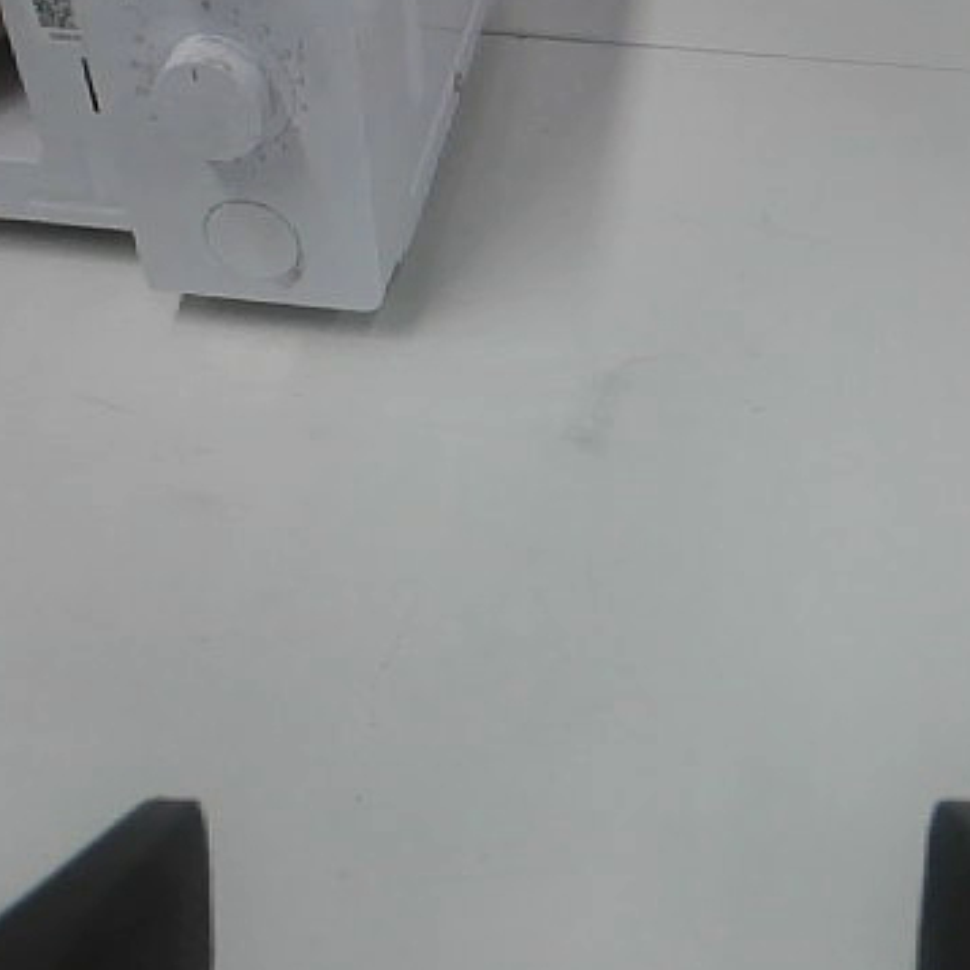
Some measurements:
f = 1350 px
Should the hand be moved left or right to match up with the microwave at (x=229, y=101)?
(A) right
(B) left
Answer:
B
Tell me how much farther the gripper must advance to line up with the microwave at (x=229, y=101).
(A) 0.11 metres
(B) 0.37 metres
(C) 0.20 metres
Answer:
B
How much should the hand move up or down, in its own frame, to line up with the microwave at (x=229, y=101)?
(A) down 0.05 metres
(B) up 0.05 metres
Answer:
B
